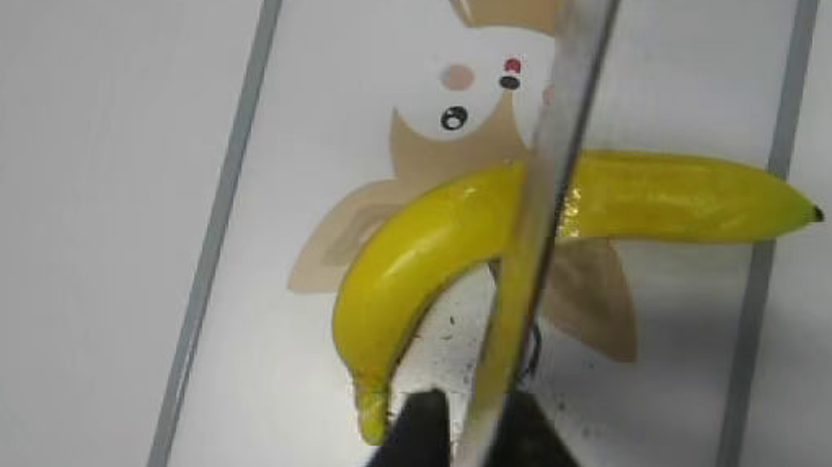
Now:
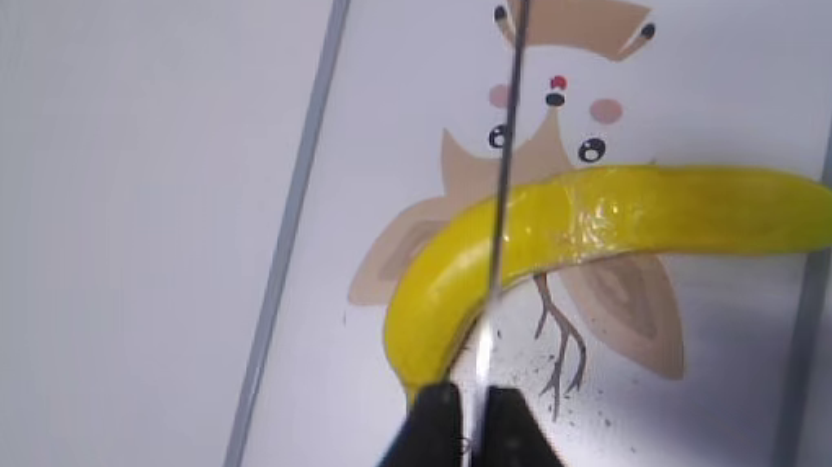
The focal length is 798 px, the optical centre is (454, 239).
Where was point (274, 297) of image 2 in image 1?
[207, 285]
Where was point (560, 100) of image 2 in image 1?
[515, 83]
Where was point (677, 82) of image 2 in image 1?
[631, 69]
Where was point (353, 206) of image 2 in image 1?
[295, 188]
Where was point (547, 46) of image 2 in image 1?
[501, 27]
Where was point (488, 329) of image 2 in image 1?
[440, 315]
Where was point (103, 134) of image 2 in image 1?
[3, 103]
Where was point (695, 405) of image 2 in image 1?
[646, 389]
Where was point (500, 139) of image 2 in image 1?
[453, 121]
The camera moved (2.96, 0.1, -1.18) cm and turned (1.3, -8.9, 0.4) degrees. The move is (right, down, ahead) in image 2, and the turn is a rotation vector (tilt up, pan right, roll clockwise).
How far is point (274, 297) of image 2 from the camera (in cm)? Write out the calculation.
In image 1: (207, 285)
Lens distortion: small
Without the rotation = (207, 285) rotated by (-1.3, 8.9, -0.4) degrees = (338, 303)
Shift in x = 338 − 274 = 64 px
Pixels from centre = 338 − 454 = -116 px
Depth = (focal length × move right − pixels from centre × move ahead) ÷ shift = (798 × 2.96 − (-116) × (-1.18)) ÷ 64 = (2362.08 − 136.88) ÷ 64 = 2225.2 ÷ 64 = 34.8 cm
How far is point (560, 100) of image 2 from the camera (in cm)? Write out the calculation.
In image 1: (515, 83)
Lens distortion: small
Without the rotation = (515, 83) rotated by (-1.3, 8.9, -0.4) degrees = (641, 97)
Shift in x = 641 − 560 = 81 px
Pixels from centre = 641 − 454 = 187 px
Depth = (focal length × move right − pixels from centre × move ahead) ÷ shift = (798 × 2.96 − 187 × (-1.18)) ÷ 81 = (2362.08 − (-220.66)) ÷ 81 = 2582.74 ÷ 81 = 31.9 cm
